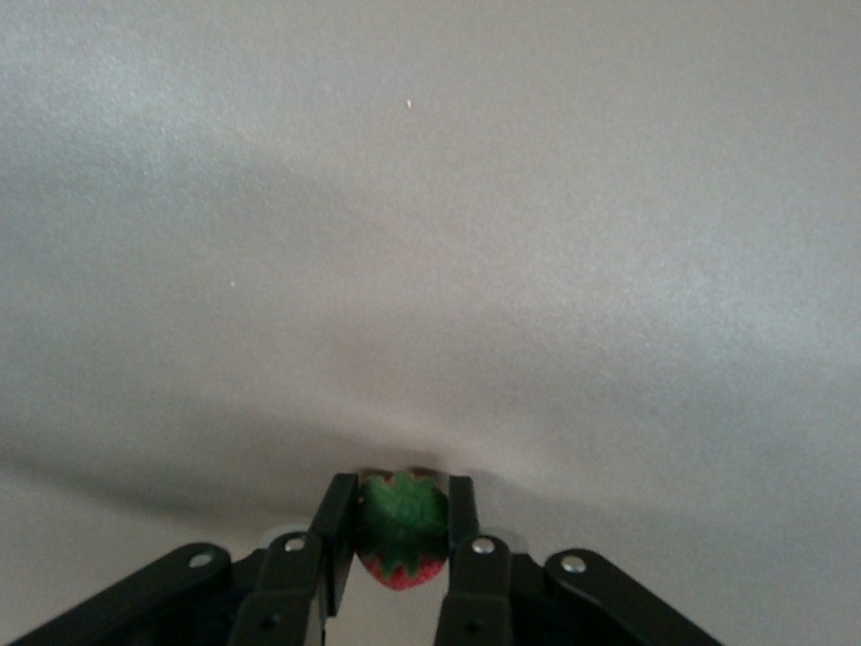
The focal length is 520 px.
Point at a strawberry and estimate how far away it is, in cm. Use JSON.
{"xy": [398, 528], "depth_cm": 14.3}
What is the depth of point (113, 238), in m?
0.150
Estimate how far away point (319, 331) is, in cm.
15.7
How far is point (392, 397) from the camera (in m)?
0.161
